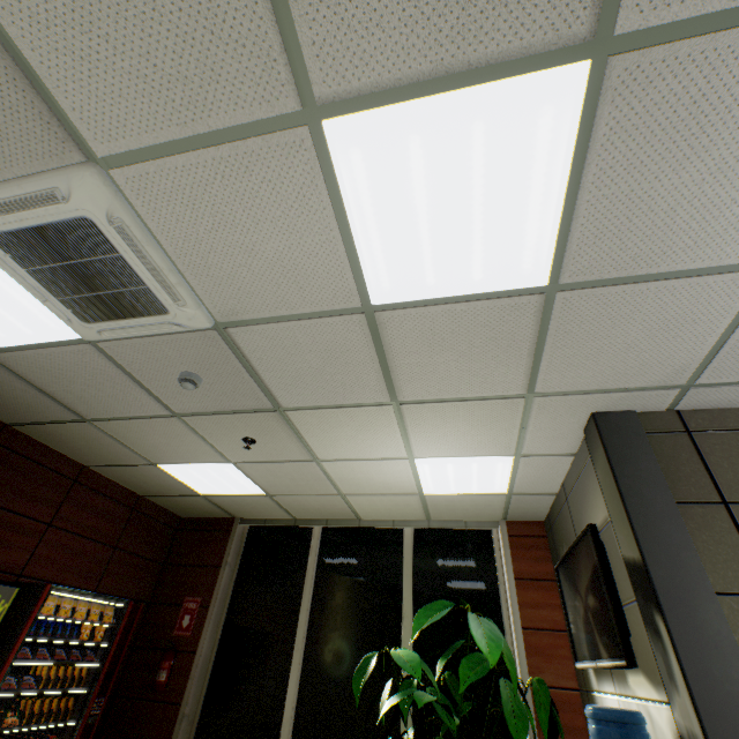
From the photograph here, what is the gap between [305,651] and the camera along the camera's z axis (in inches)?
185

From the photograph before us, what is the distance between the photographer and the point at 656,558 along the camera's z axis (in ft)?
7.16

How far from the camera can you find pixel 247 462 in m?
4.09

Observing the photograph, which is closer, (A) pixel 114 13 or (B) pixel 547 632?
(A) pixel 114 13

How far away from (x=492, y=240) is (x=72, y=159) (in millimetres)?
1917

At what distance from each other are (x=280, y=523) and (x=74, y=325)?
421cm

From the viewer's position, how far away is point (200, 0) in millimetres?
1186

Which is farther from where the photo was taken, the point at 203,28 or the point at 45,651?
the point at 45,651

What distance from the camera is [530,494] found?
421 cm

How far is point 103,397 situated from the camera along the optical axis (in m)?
3.20

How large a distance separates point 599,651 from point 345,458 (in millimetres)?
2558

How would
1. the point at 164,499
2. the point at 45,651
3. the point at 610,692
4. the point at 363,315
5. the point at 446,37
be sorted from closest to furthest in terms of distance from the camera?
the point at 446,37, the point at 363,315, the point at 610,692, the point at 45,651, the point at 164,499

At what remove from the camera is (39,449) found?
159 inches

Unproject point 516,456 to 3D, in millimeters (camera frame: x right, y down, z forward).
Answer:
(1403, 831, 3521)

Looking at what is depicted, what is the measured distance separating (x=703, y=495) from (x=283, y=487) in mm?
3971

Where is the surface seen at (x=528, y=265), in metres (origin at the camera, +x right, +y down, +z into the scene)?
(0.80, -0.53, 1.86)

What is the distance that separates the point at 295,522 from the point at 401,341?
4290mm

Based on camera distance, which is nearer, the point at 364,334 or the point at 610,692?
the point at 364,334

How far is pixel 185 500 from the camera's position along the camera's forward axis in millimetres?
5305

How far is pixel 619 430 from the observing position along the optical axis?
2693 millimetres

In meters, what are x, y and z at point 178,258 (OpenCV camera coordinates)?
(-1.03, -0.60, 1.98)

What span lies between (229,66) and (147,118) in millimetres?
418

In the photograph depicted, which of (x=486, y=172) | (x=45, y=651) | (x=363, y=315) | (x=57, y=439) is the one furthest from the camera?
(x=57, y=439)
